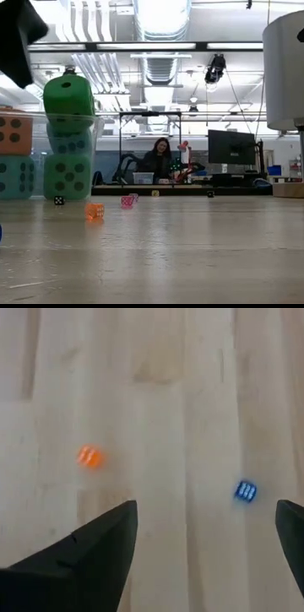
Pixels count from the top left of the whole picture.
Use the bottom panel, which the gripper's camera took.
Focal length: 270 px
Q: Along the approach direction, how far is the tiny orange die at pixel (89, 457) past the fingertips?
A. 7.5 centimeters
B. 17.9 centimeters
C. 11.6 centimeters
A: C
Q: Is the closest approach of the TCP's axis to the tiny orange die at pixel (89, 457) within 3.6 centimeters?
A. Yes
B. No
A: B
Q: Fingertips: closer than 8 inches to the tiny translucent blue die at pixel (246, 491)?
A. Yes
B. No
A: A
